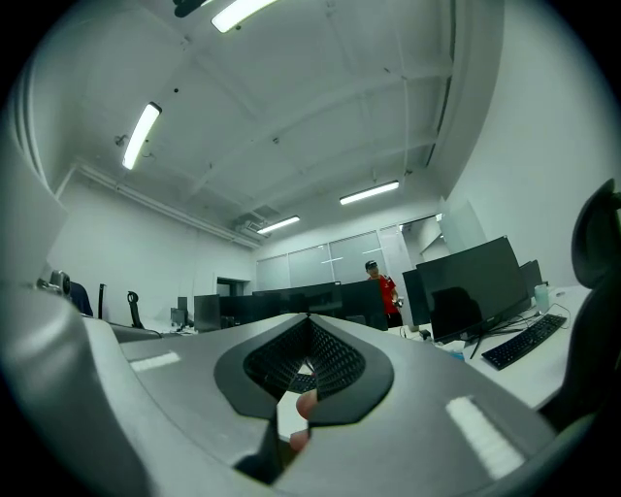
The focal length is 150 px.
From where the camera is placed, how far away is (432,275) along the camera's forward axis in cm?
55.7

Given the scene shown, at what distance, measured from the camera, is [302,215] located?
401.1 centimetres

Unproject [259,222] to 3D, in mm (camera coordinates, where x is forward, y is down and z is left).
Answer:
(4193, -639, 1537)

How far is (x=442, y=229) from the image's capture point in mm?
2424

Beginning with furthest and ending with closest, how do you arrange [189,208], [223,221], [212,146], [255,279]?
[255,279], [223,221], [189,208], [212,146]

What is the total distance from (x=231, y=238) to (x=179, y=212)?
1445mm

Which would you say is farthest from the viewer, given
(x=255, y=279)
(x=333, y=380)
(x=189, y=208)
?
(x=255, y=279)

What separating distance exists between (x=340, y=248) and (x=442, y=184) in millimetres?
2770

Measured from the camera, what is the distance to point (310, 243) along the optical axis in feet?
12.059

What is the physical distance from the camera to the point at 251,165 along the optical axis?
2.506m

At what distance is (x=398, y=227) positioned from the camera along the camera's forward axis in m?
2.893

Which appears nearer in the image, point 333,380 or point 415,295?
point 333,380

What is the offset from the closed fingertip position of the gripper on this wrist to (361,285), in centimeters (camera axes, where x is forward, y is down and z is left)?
(88.6, 24.2, -36.1)

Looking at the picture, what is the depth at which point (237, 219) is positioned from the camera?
13.058 ft

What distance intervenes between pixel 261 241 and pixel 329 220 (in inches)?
88.09

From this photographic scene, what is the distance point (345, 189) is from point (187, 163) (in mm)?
3545

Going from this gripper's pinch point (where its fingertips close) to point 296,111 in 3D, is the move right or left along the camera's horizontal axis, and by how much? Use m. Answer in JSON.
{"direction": "left", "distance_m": 0.198}

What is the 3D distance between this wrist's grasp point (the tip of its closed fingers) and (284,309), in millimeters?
762

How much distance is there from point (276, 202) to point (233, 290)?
2.777 meters

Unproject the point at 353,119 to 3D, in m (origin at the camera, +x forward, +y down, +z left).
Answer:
(1.901, -2.001, -0.677)

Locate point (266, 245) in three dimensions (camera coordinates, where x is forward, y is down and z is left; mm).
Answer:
(4329, 23, 1363)

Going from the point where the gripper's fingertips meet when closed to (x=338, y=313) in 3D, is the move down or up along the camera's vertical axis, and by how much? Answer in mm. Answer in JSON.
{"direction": "down", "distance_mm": 278}

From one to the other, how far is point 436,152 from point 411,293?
3.358 metres

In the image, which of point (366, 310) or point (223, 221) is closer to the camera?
point (366, 310)

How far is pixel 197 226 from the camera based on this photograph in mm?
2749

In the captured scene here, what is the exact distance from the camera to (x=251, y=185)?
3023 mm

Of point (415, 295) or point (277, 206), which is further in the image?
point (277, 206)
